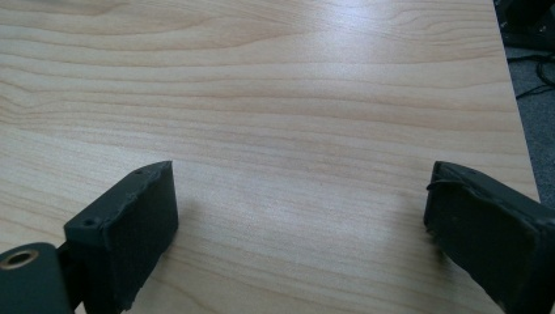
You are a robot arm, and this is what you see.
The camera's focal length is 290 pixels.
**Question:** Now determine: pixel (87, 18) or pixel (474, 293), which is farther from the camera?
**Answer:** pixel (87, 18)

**Question:** Give an estimate of the distance between pixel (155, 270) and pixel (457, 258). Answer in mm. Roughly is fine.
**Answer:** approximately 85 millimetres

**Question:** depth of pixel (457, 258)
Answer in mm. Roughly is fine.
**Answer:** approximately 76 millimetres

**Question:** what is distance of pixel (481, 46) to the camera
Answer in mm. Roughly is fine.
**Answer:** approximately 137 millimetres

